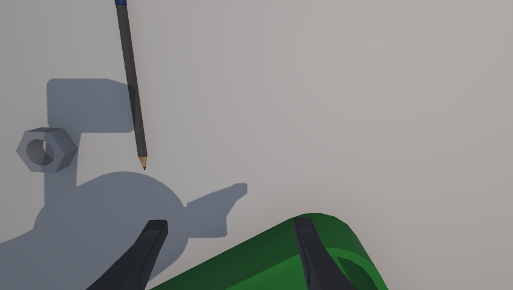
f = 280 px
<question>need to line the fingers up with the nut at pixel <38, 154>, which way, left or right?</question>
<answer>Left.</answer>
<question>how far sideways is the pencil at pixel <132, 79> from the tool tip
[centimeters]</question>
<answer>7.8 cm left.</answer>
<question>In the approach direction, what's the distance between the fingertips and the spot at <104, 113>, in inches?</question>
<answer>4.0 in.</answer>
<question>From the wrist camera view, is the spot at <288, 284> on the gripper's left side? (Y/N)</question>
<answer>N.</answer>
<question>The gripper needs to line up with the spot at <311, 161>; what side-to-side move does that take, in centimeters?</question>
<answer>6.0 cm right.</answer>
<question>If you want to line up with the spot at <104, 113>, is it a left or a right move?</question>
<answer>Left.</answer>
